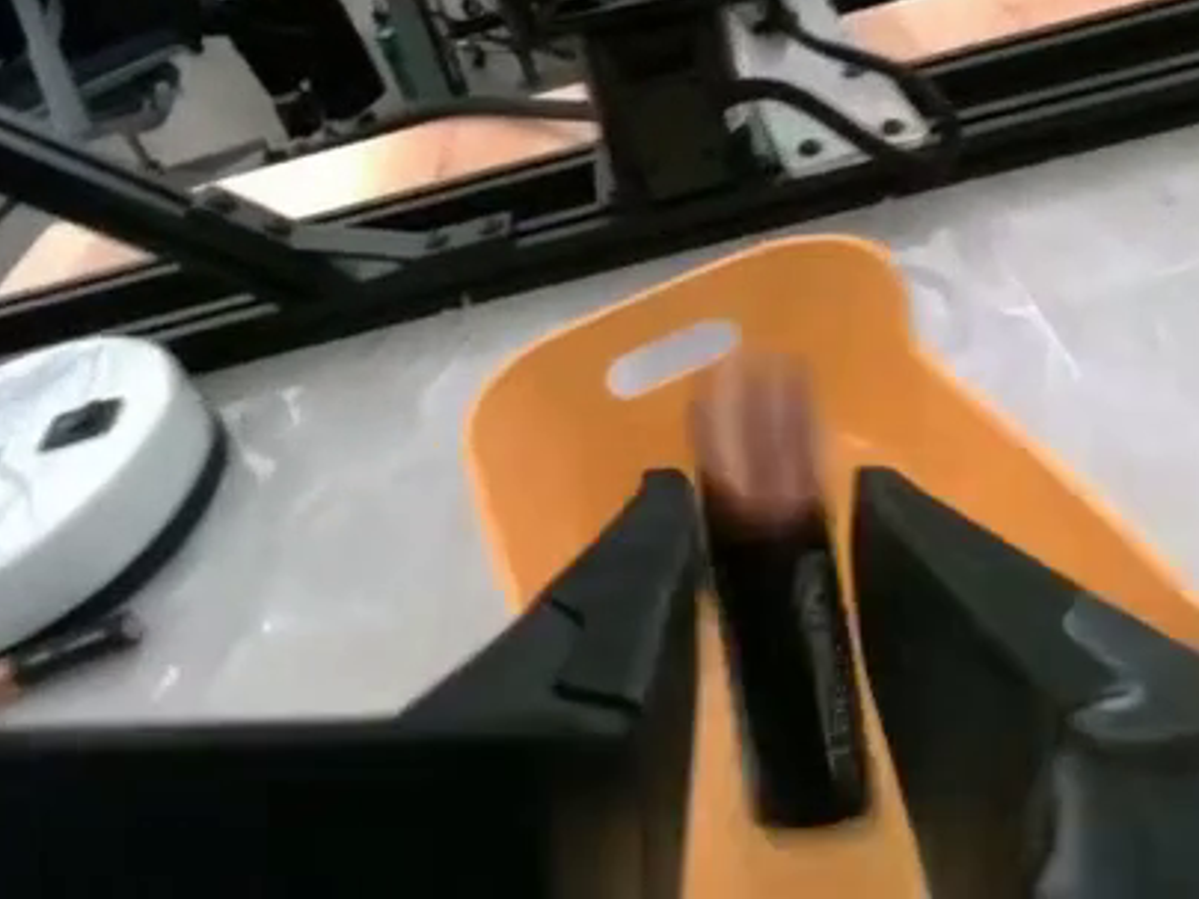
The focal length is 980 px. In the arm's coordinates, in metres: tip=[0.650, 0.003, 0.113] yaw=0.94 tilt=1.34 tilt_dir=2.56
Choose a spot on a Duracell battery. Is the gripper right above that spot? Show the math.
Duracell battery: at (749, 422)
Where the gripper would land: (788, 529)
Error right in the picture ≈ -0.002 m
Error up in the picture ≈ 0.007 m
Picture right, in the arm's axes = (cos(yaw), sin(yaw)) = (cos(0.94), sin(0.94)) = (0.590, 0.808)
Picture up, in the arm's axes = (-sin(yaw), cos(yaw)) = (-0.808, 0.590)
Move = error right × picture right + error up × picture up = -0.002 × (0.590, 0.808) + 0.007 × (-0.808, 0.590) = (-0.007, 0.003) m
Goal = tip + move = (0.650, 0.003) + (-0.007, 0.003) = (0.643, 0.006) m
Length of the move = √((-0.007)² + 0.003²) = 0.008 m
Lined up (within 0.02 m)? 0.008 < 0.02, so yes
